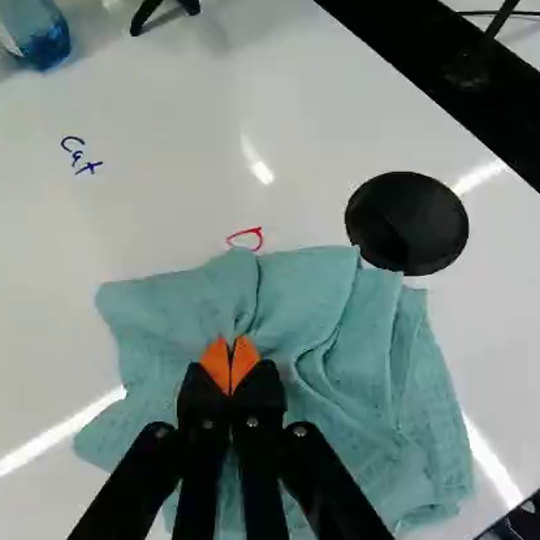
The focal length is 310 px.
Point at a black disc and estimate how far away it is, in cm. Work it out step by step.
Location: (406, 221)
Edge pixels: (349, 203), (465, 242)
Apparent size = √((465 − 349)² + (242 − 203)²) = 122 px
True size ≈ 8.8 cm
Distance = focal length × true size ÷ apparent size = 310 × 8.8 ÷ 122 = 22.4 cm
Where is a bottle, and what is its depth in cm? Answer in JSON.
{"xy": [16, 5], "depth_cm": 28.0}
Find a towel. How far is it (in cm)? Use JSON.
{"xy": [346, 335], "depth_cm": 19.8}
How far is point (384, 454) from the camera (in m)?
0.175
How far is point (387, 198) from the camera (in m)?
0.244
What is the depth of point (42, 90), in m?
0.330
